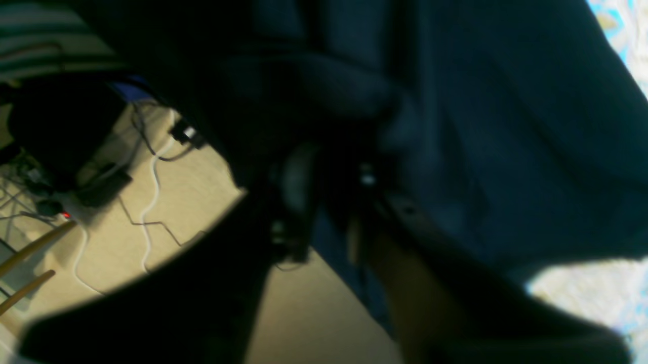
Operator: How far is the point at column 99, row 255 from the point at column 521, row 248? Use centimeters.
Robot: 136.6
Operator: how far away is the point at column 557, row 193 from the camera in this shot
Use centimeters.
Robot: 15.0
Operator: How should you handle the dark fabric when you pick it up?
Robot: Pinch a raised fold gently and lift slowly so that it doesn't snag on anything.
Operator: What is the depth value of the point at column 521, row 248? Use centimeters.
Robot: 15.9
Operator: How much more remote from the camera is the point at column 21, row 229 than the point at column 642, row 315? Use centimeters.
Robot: 81.6
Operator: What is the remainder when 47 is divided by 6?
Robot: 5
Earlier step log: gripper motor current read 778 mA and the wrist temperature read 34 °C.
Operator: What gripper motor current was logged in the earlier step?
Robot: 778 mA
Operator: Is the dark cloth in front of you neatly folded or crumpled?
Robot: Crumpled
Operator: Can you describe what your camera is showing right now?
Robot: A bunched-up dark cloth fills much of the view, with a light patterned surface on the right and a beige floor with thin cables and dark objects on the left.
